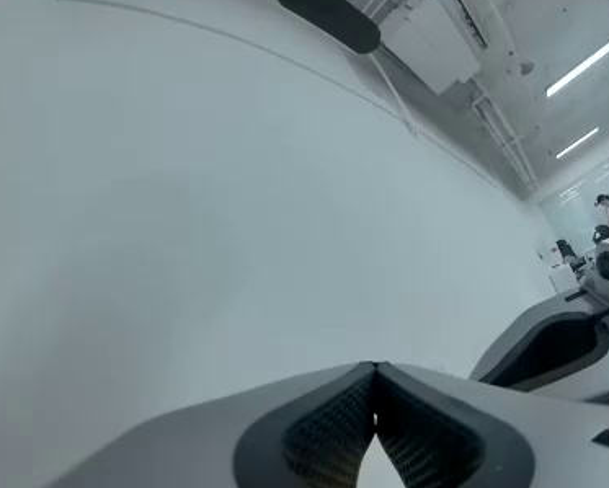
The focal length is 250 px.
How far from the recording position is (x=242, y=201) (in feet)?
1.513

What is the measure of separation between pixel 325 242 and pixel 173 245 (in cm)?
28.0

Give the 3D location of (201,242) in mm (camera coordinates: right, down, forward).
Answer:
(-160, -2, 388)

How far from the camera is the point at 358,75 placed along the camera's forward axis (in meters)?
1.265

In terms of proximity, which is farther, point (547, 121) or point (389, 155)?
point (547, 121)

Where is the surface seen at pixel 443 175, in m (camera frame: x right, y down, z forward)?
(0.775, -0.402, 1.219)

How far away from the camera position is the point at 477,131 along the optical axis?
2.974 m

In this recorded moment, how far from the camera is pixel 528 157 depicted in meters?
3.587

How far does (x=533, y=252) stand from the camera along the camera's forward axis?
1902 mm

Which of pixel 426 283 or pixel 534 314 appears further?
pixel 426 283

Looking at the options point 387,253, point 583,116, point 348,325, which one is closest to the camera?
point 348,325

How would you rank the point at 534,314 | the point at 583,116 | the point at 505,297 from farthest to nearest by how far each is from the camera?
the point at 583,116 > the point at 505,297 > the point at 534,314

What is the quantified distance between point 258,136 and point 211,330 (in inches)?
17.26

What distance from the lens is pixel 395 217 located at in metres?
0.702

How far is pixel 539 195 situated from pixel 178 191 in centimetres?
722.6

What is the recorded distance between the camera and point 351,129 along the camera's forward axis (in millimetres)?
847

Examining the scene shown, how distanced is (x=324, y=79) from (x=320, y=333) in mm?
1040

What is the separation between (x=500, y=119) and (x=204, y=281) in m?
3.445

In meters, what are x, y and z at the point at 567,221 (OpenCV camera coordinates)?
(6.189, -0.558, 3.741)

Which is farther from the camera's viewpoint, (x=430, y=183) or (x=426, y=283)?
(x=430, y=183)

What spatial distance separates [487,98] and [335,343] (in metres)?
2.998

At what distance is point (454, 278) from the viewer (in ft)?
2.353

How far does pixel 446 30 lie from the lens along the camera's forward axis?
4.282 ft
